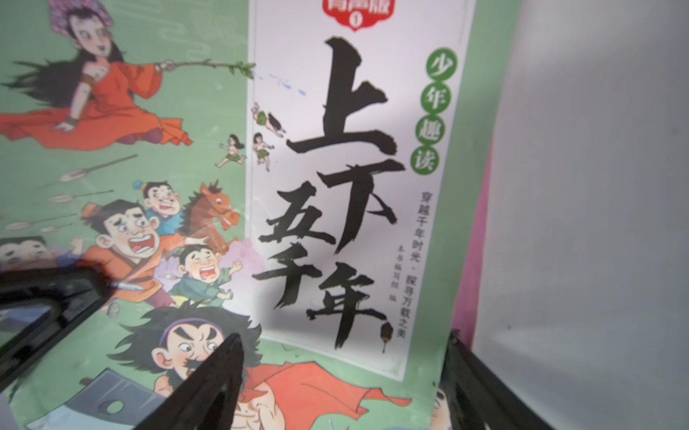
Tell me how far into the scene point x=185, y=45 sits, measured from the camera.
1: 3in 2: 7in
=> 1
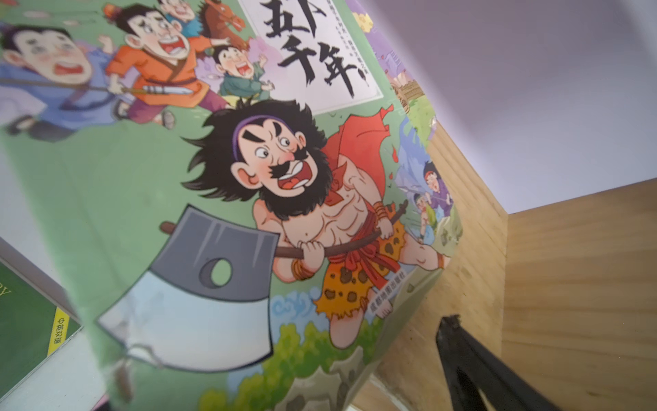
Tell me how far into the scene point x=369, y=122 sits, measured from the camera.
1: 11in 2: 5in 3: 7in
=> 2
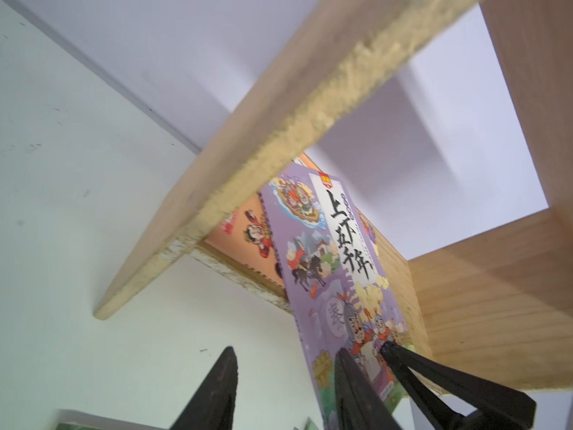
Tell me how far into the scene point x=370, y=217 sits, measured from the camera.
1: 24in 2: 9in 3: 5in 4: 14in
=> 1
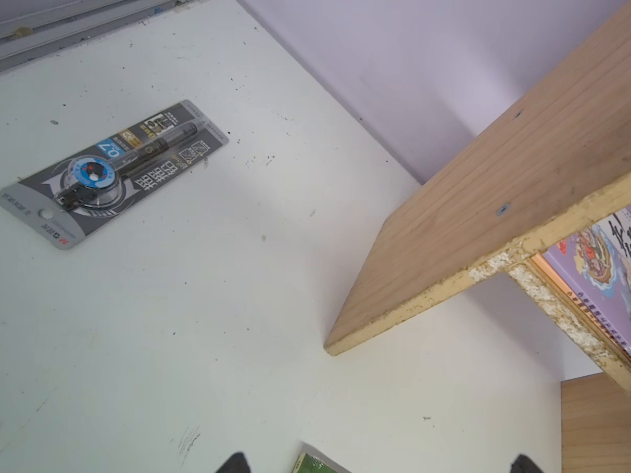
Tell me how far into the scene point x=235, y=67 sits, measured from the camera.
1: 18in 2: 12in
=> 1
